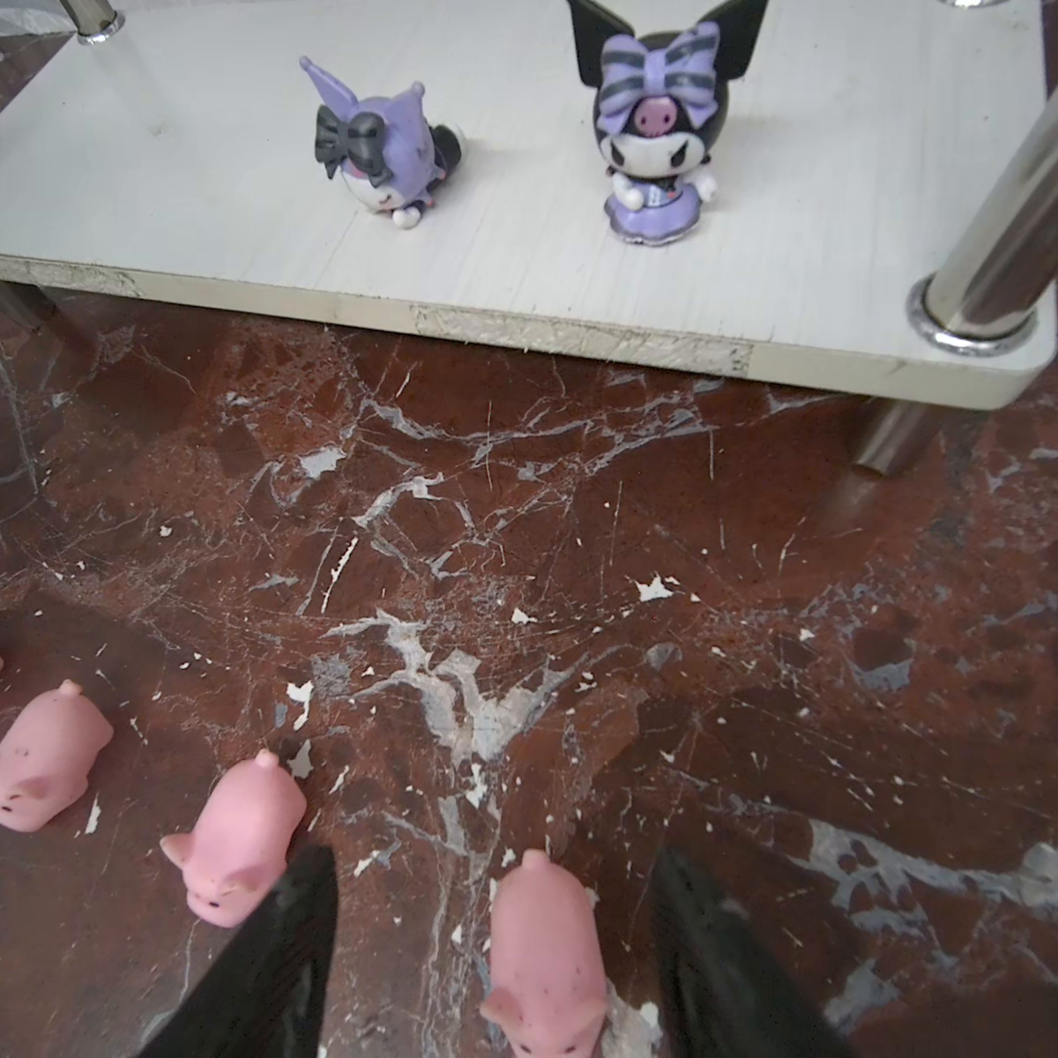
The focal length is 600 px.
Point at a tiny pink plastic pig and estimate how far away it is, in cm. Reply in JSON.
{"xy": [546, 953], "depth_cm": 16.0}
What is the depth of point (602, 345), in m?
0.202
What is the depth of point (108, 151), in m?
0.305
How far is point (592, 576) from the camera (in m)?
0.227
